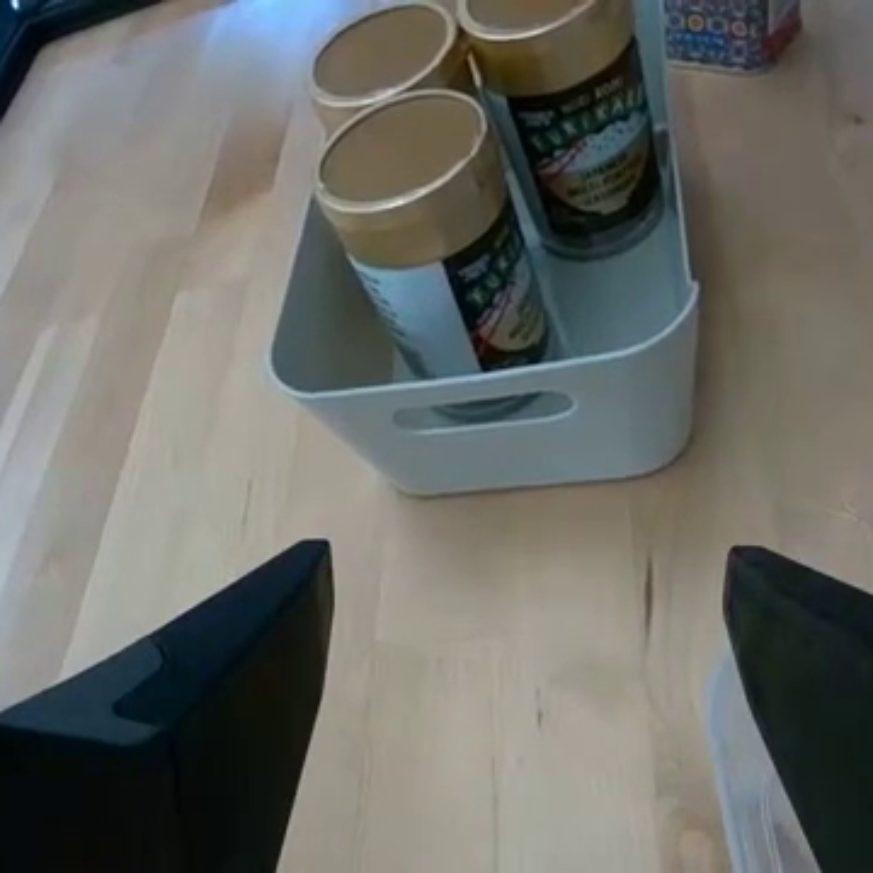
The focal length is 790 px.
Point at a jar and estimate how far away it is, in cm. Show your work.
Pixel: (396, 49)
Opposite edges: (312, 82), (464, 41)
Span in pixels = √((464 - 312)² + (82 - 41)²) = 157 px
Actual span ≈ 5.7 cm
Depth = focal length × actual span / span in pixels = 790 × 5.7 / 157 = 28.7 cm
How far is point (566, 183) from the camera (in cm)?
30.6
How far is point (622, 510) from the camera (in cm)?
28.1
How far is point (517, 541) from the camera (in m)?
0.288
